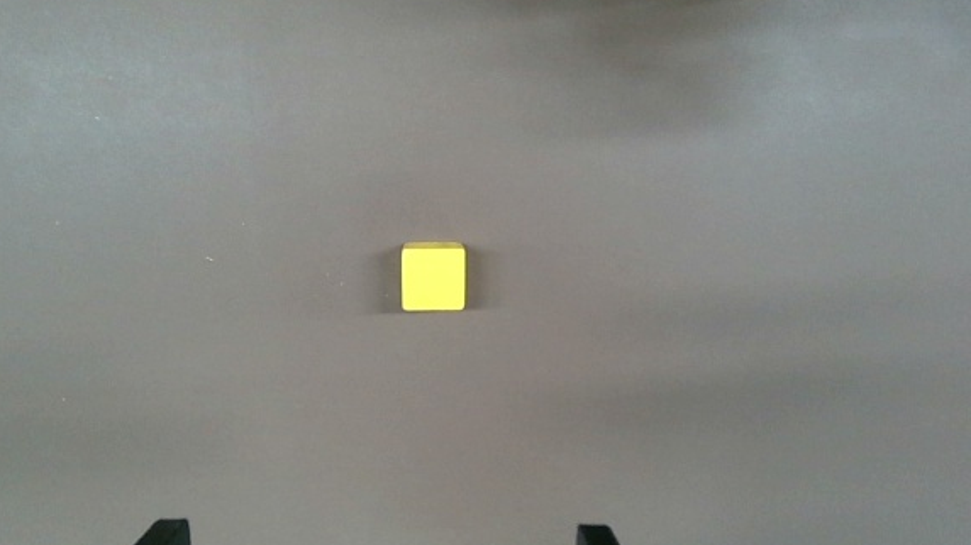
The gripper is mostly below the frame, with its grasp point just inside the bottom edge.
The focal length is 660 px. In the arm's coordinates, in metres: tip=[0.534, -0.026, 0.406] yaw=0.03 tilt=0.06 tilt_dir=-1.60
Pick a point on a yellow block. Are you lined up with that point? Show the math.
Yellow block: at (434, 280)
Spot straight below the gripper: (416, 299)
Error right in the picture ≈ 0.014 m
Error up in the picture ≈ 0.015 m
Picture right, in the arm's axes = (cos(yaw), sin(yaw)) = (cos(0.03), sin(0.03)) = (1.000, 0.030)
Picture up, in the arm's axes = (-sin(yaw), cos(yaw)) = (-0.030, 1.000)
Move = error right · picture right + error up · picture up = 0.014 · (1.000, 0.030) + 0.015 · (-0.030, 1.000) = (0.014, 0.015) m
Goal = tip + move = (0.534, -0.026) + (0.014, 0.015) = (0.548, -0.011) m
Distance to move = √(0.014² + 0.015²) = 0.021 m
Lined up (within 0.02 m)? 0.021 ≥ 0.02, so no
